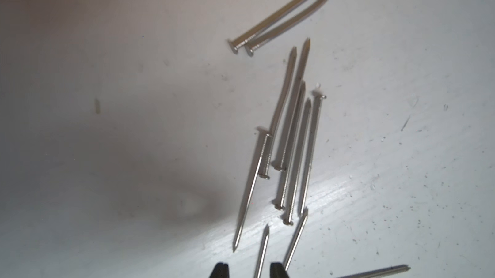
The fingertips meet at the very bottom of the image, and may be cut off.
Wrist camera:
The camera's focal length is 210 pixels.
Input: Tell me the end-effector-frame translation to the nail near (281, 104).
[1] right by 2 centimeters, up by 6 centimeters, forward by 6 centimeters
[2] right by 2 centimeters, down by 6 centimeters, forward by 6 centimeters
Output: [1] right by 2 centimeters, up by 6 centimeters, forward by 6 centimeters
